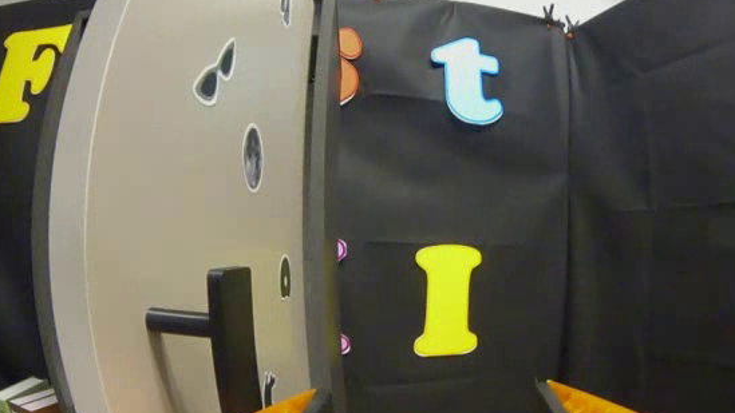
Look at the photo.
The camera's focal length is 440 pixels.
**Question:** From where the camera sits, does the point at 662,142 lie nearer than the point at 493,348?
**Answer:** yes

**Question:** How far off is the point at 591,187 from whoever took this picture?
**Answer:** 992 millimetres

**Question:** need distance the point at 382,95 to the point at 172,40
**Answer:** 890 millimetres

**Question:** Relative to the camera, is the point at 172,40 farther off than the point at 474,301?
**Answer:** no

**Question:** Give the depth of the point at 380,265 relative to the camera.
**Answer:** 993 millimetres

**Question:** the depth at the point at 382,95?
**Answer:** 1015 millimetres

